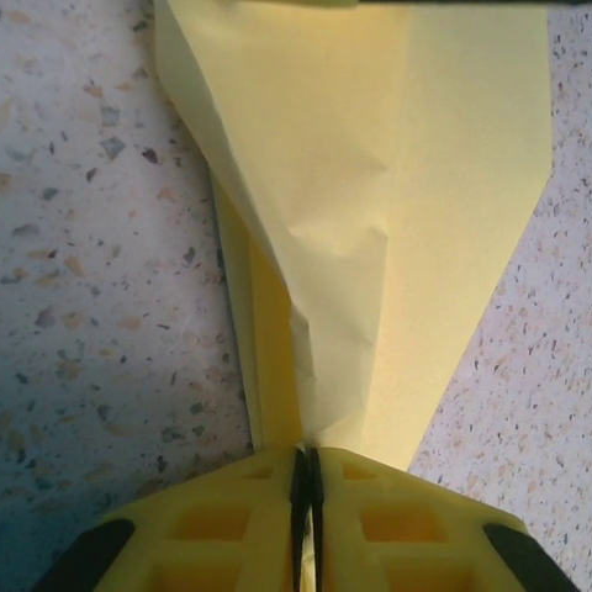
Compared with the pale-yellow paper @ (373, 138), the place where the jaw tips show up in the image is lower.
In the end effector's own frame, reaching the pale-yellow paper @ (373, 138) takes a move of 0.013 meters right, 0.057 meters up and 0.034 meters forward.
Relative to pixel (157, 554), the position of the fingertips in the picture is higher.
